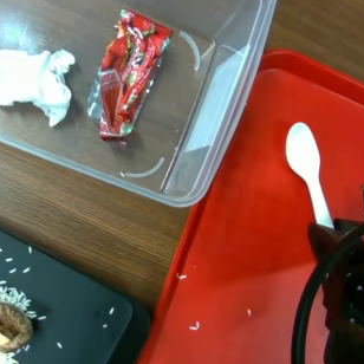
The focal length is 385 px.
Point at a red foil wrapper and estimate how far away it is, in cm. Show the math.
Position in the image: (134, 72)
Edge pixels: (100, 135), (149, 19)
Size in pixels = √((149 − 100)² + (135 − 19)²) = 126 px
True size ≈ 11.0 cm
Depth = focal length × true size ÷ size in pixels = 385 × 11.0 ÷ 126 = 33.6 cm
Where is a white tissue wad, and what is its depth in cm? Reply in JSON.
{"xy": [15, 76], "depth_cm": 30.0}
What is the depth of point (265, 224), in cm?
36.6
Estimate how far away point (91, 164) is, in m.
0.342
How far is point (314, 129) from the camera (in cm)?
37.6
